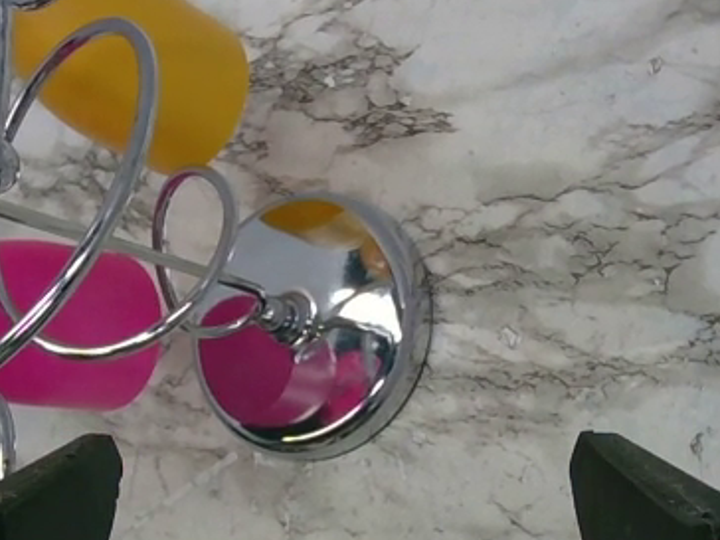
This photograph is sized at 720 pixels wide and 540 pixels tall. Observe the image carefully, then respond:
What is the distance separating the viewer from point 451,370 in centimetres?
38.8

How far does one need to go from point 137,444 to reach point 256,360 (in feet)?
0.384

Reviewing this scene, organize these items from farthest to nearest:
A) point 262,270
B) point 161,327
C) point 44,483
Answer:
point 262,270 > point 161,327 > point 44,483

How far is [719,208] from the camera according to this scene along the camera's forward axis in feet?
1.125

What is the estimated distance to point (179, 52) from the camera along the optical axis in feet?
1.196

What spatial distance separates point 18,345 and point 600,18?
1.034 feet

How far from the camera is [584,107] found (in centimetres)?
38.6

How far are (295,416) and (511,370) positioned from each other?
0.377 feet

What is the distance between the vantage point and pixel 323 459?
411 millimetres

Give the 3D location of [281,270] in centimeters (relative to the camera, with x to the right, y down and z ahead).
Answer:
(-4.3, 0.1, 43.0)

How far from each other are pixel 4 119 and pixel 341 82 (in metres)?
0.301

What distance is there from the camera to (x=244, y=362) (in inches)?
16.84

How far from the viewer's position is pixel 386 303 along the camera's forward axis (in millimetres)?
393

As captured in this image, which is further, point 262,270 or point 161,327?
point 262,270

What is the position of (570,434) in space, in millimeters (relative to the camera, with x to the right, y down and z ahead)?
(97, 76, 351)

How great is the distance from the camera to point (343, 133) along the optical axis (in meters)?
0.456

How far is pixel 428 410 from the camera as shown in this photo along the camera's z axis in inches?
15.31

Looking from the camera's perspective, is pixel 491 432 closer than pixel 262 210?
Yes

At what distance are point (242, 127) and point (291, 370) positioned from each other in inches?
6.63

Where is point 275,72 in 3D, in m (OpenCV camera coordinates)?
(-0.051, -0.120, 0.493)

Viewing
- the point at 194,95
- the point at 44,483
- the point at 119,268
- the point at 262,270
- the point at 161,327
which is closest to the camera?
the point at 44,483

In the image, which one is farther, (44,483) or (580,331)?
(580,331)

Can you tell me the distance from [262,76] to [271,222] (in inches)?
4.31
